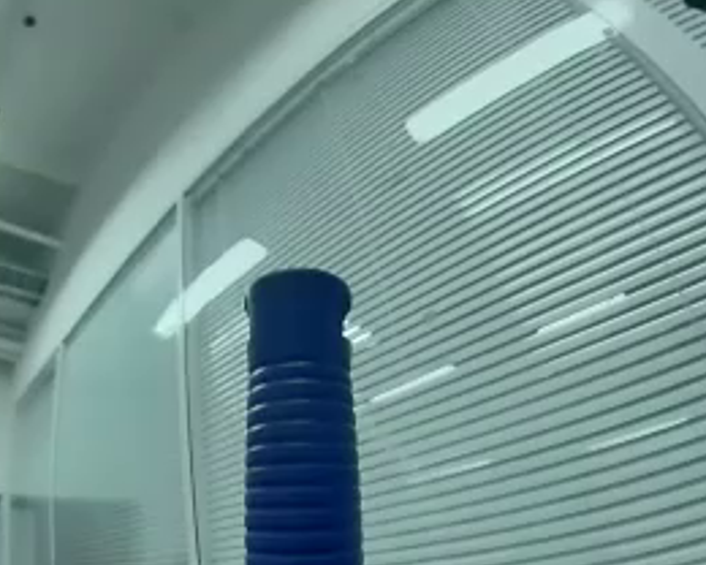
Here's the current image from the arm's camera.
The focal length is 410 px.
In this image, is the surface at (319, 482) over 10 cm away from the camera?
no
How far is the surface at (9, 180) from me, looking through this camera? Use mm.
2380 mm
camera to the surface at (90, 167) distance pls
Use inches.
101.3 in
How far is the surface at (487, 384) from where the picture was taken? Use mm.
602 mm
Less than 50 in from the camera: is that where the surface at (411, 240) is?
yes
